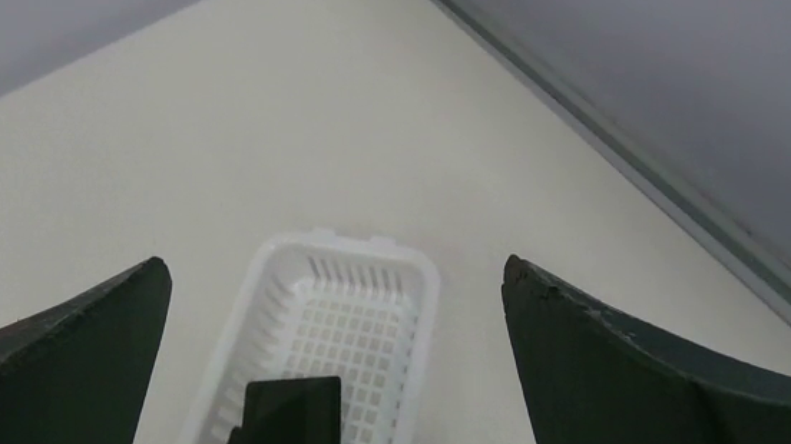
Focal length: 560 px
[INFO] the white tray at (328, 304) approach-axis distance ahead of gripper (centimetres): 8.6
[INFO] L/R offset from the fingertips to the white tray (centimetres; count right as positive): -0.8
